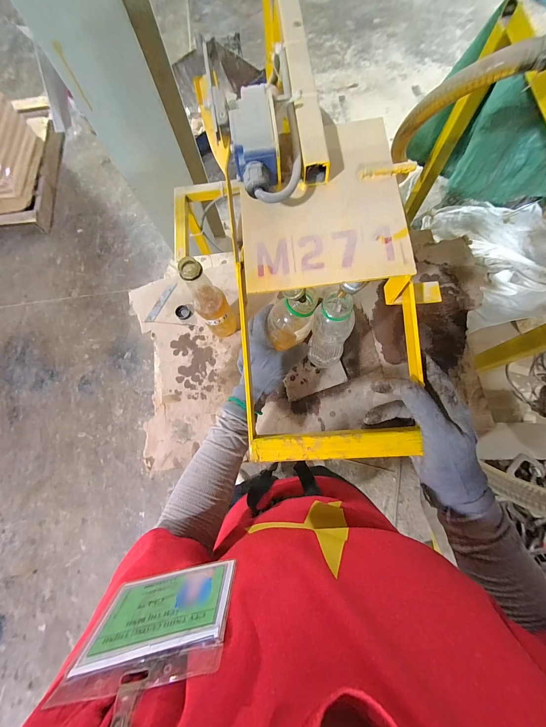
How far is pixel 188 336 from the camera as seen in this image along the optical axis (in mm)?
583

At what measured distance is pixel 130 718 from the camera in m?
0.145

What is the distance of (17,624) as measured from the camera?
1.154 m

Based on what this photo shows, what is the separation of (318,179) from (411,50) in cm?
262.4

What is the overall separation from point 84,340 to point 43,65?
3.633 ft

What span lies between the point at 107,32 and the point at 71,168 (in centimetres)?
158.3

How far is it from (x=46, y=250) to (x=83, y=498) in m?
1.373

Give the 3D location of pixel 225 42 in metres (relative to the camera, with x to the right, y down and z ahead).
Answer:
(-0.287, -1.939, 1.697)

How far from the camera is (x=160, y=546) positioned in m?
0.287

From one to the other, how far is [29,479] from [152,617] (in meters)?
1.550

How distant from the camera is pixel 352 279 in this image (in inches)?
10.38

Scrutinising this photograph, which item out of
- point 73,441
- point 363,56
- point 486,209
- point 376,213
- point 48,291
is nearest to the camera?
point 376,213

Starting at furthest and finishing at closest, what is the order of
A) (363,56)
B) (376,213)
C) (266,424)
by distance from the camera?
(363,56), (266,424), (376,213)

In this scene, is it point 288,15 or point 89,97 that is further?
point 89,97

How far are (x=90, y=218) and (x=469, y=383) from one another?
2.037 metres

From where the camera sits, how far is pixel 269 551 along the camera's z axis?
0.778ft

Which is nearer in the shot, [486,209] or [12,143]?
[486,209]

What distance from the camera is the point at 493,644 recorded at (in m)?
0.181

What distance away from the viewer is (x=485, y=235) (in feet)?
3.093

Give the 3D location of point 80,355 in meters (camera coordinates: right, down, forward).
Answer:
(-0.980, -0.039, 1.431)

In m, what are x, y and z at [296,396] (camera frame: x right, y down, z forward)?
(0.044, 0.062, 0.526)

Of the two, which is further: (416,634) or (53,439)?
(53,439)

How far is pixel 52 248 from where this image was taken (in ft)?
5.288
